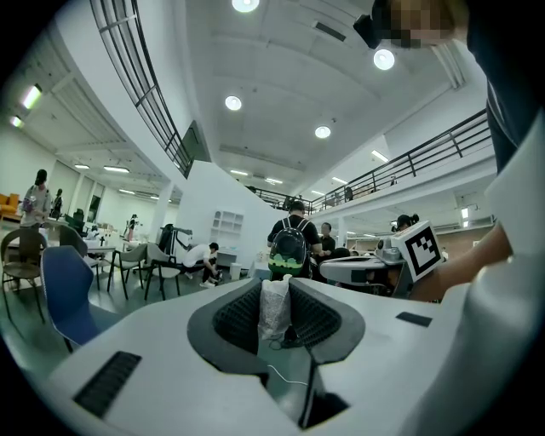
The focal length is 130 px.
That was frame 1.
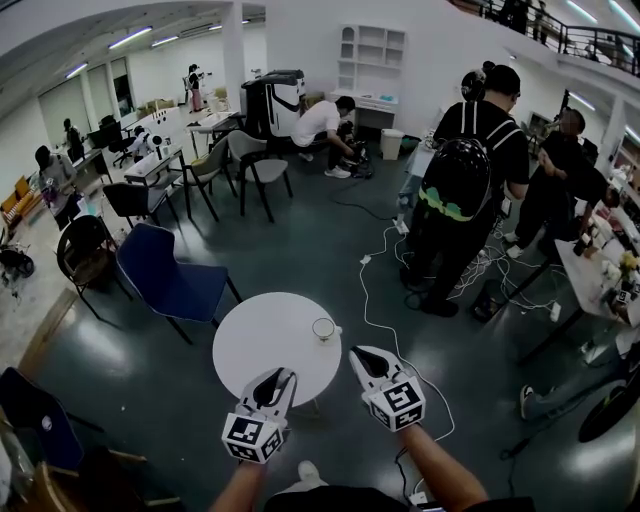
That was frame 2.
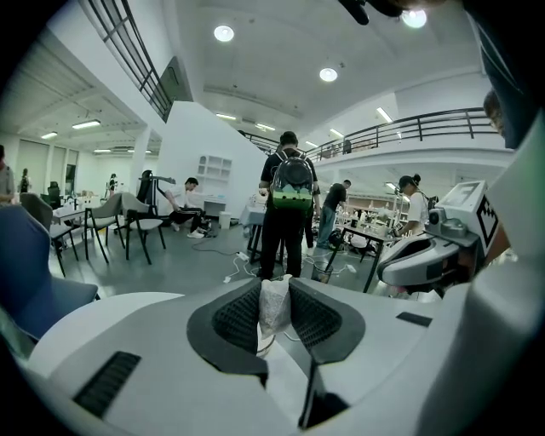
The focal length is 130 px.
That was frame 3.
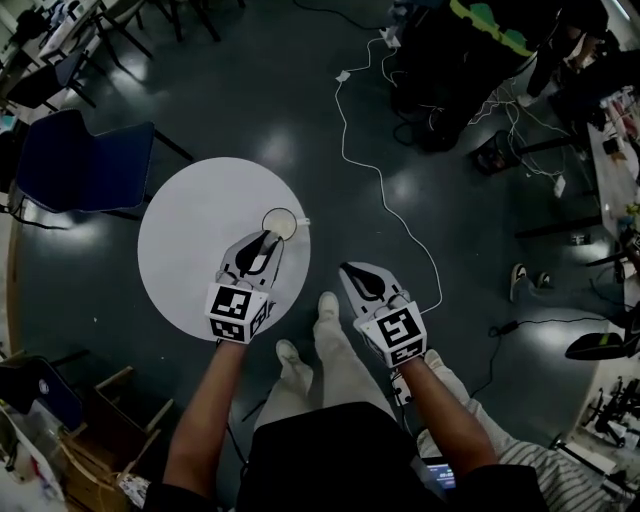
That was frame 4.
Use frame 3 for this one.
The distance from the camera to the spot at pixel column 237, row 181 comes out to 428 cm.
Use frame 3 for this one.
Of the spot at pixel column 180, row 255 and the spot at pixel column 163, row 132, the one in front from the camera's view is the spot at pixel column 180, row 255.
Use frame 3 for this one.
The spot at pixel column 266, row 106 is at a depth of 615 cm.
